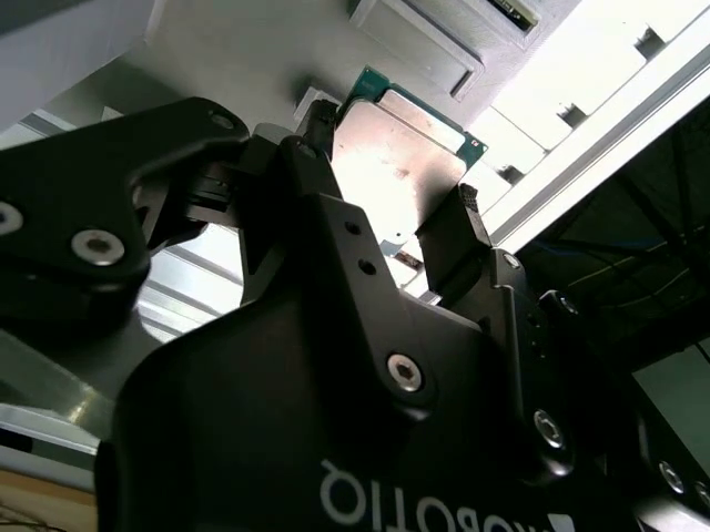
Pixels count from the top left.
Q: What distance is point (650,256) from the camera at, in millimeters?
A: 1215 mm
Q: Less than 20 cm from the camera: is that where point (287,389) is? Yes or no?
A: yes
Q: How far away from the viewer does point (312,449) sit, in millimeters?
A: 63 mm
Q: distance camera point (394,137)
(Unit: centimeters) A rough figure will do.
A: 15 cm
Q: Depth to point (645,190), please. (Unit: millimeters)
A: 1071 mm
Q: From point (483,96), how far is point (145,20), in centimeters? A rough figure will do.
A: 15 cm
